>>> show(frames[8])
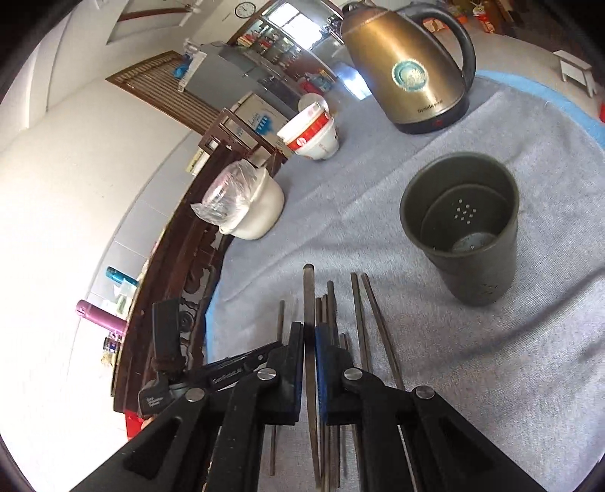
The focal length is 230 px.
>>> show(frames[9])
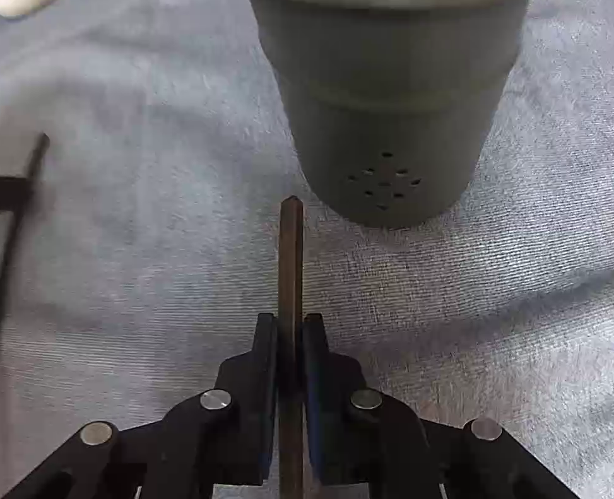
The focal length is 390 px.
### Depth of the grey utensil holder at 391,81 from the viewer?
6.9 cm

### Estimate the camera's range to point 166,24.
21.1 cm

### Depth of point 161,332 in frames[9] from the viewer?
13.7 cm

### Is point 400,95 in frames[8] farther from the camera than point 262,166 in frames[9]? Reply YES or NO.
YES

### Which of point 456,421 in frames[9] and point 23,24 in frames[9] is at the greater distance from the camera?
point 23,24 in frames[9]

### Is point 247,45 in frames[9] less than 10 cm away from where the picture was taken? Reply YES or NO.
NO

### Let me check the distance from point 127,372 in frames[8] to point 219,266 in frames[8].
40.2 cm

